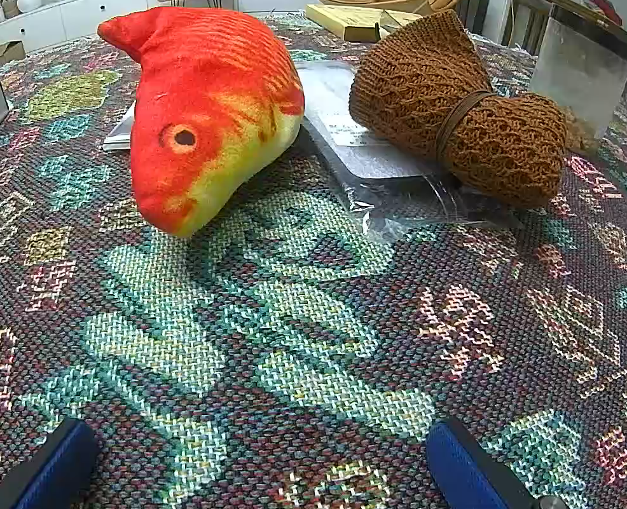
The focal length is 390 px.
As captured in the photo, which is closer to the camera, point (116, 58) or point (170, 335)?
point (170, 335)

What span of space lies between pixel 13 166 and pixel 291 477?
24.0 cm

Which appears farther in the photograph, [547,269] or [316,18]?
[316,18]

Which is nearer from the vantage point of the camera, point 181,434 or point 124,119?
point 181,434

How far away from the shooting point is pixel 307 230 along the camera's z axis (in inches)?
6.57

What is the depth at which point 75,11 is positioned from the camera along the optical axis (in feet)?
6.279

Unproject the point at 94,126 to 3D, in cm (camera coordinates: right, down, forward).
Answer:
(-14.2, -9.2, 22.4)

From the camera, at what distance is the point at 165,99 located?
0.455ft

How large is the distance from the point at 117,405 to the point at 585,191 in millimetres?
310

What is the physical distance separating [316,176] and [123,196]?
0.315ft

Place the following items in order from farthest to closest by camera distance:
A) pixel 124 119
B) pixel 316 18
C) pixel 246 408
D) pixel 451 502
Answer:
pixel 316 18 > pixel 124 119 > pixel 246 408 > pixel 451 502

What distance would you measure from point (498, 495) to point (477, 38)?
672mm

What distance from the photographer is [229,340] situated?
0.126m

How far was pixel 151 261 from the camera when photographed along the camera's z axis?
145 mm

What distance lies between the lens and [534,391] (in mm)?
124

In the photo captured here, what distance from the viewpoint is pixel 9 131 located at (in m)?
0.229

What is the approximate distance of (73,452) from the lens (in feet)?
0.259

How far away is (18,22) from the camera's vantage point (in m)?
1.786

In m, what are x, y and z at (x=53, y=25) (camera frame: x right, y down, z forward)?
(-1.670, -1.674, 1.917)

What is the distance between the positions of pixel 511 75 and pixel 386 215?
0.380 meters

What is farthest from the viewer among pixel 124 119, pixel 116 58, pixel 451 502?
pixel 116 58

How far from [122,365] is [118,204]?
0.088 metres

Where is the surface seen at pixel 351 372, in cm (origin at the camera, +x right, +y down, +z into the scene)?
(1.3, 3.8, 12.3)
